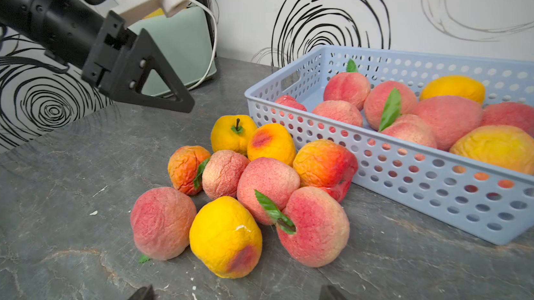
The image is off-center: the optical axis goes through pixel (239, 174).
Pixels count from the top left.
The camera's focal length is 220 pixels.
where's the orange peach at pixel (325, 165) relative to the fingertips? xyz in inches, axes x right, y down, z forward -> (3.7, -2.3, 5.3)
